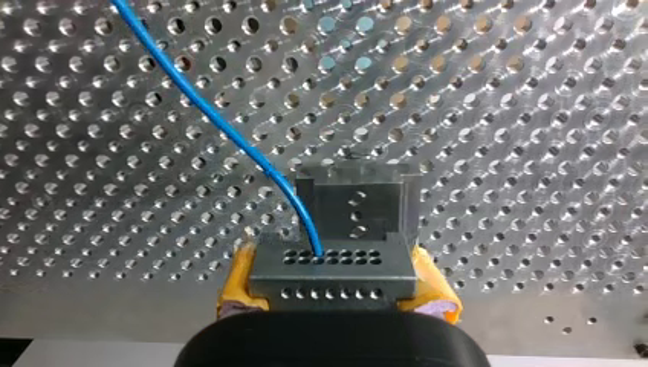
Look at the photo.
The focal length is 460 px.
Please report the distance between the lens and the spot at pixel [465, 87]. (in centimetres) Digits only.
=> 25.4
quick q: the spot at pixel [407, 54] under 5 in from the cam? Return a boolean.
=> False
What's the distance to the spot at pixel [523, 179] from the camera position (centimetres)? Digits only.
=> 27.9
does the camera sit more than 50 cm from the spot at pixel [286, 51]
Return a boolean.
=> False
